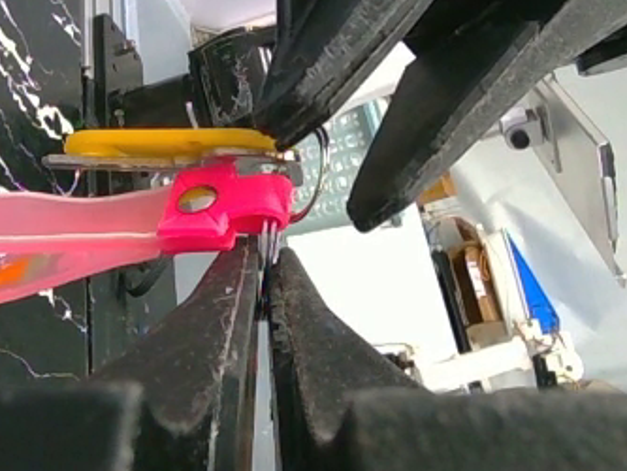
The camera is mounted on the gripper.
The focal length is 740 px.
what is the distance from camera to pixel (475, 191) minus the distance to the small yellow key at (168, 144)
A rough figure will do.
Around 266cm, I think.
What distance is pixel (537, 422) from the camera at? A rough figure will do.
Close to 3cm.
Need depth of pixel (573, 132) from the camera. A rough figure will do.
It's roughly 85cm from the lens.
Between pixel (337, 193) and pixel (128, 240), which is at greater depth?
I think pixel (337, 193).
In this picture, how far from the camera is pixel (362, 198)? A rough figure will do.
13cm or so.
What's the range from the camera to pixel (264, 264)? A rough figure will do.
Roughly 13cm.
